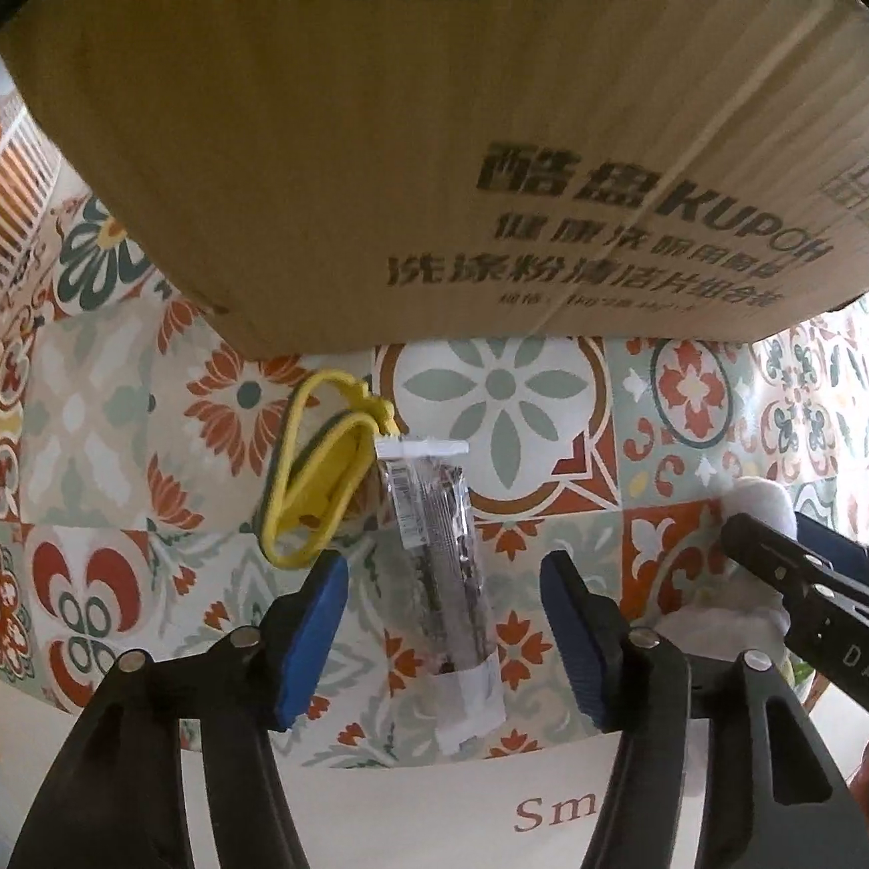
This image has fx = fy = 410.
toward the yellow clip, the camera-relative depth direction for the cardboard box at column 339, row 173: farther
The answer for where the cardboard box at column 339, row 173 is vertically in the image relative to the yellow clip is up.
